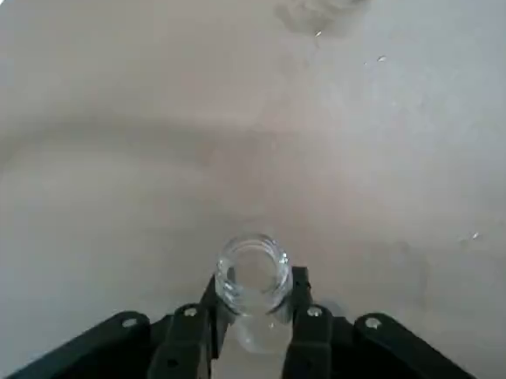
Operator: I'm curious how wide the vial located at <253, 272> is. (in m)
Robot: about 0.027 m
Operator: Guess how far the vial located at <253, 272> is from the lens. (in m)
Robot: about 0.132 m
